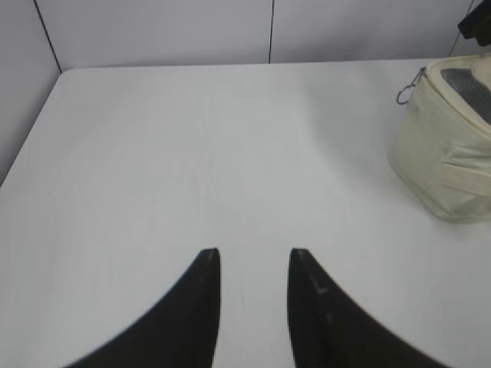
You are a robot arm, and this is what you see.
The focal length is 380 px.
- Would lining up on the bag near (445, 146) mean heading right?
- yes
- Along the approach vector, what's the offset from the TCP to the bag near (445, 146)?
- about 28.8 cm
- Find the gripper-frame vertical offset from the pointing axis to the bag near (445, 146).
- down by 4.2 cm
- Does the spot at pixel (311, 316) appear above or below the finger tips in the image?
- below
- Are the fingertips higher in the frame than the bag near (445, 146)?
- no
